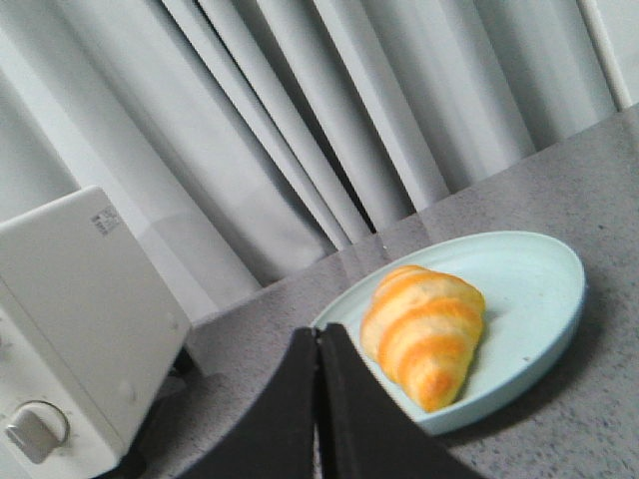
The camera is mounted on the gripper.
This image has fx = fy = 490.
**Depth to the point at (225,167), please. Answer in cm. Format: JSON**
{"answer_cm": 61.9}

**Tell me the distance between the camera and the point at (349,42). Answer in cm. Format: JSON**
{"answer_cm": 54.8}

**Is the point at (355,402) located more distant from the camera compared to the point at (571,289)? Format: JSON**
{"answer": false}

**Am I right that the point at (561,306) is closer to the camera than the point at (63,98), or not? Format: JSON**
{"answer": true}

